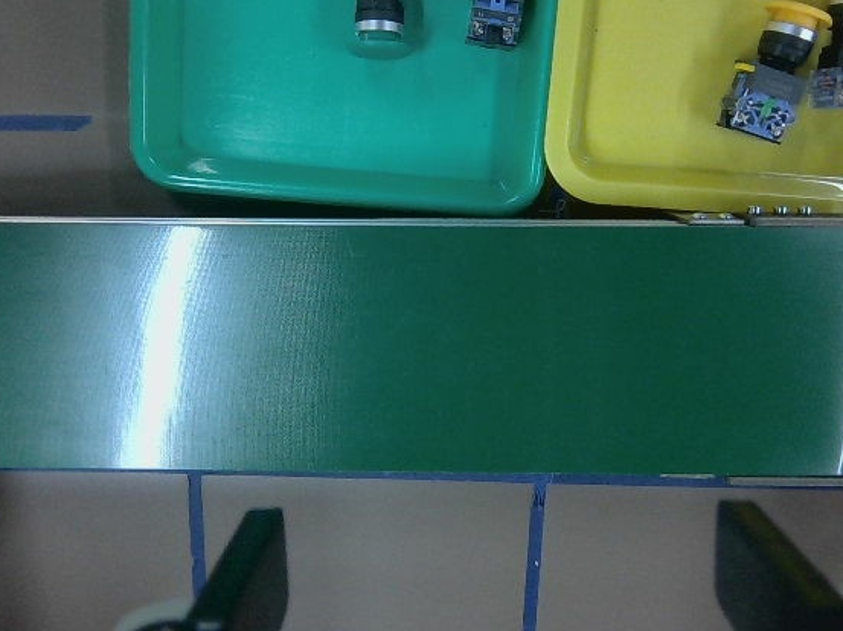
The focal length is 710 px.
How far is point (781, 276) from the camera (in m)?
0.400
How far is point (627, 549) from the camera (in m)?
0.508
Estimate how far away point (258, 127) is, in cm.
45.0
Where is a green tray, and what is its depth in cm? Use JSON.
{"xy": [262, 101], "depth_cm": 44.7}
